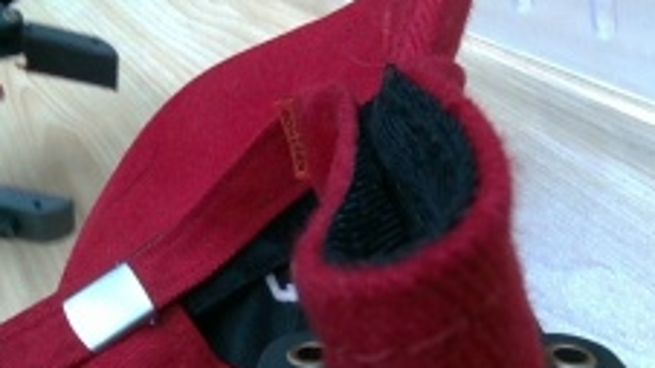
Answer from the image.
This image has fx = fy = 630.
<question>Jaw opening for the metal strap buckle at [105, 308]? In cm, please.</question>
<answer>2.7 cm.</answer>
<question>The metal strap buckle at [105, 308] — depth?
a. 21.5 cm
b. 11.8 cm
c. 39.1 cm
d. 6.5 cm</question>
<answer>a</answer>
